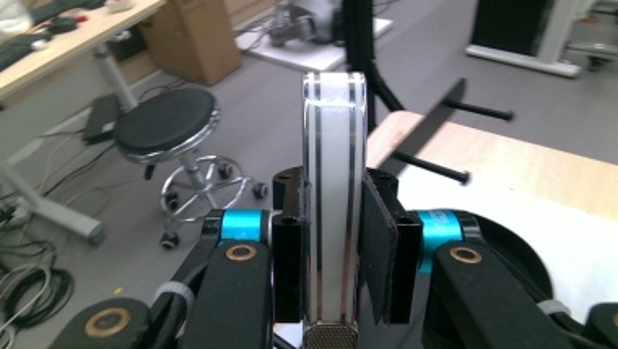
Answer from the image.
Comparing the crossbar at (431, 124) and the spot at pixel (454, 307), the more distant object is the crossbar at (431, 124).
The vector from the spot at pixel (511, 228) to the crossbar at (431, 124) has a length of 0.220 meters.
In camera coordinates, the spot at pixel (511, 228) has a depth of 0.386 meters.
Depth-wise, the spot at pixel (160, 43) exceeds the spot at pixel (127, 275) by 0.918 meters.
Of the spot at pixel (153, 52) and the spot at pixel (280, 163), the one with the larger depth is the spot at pixel (153, 52).
